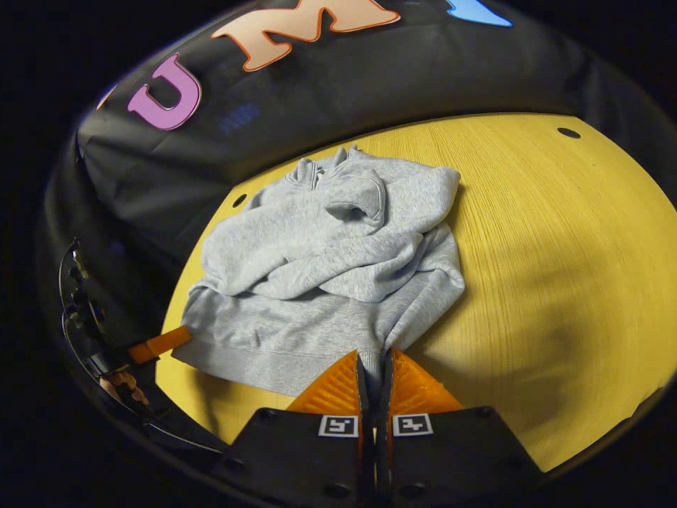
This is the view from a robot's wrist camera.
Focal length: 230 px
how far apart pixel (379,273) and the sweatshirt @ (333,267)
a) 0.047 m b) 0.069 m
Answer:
a
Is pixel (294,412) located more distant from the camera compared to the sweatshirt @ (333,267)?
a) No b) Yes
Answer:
a
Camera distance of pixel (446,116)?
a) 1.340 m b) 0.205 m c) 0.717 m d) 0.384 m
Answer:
d
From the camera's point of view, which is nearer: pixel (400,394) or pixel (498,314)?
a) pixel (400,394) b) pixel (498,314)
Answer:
a
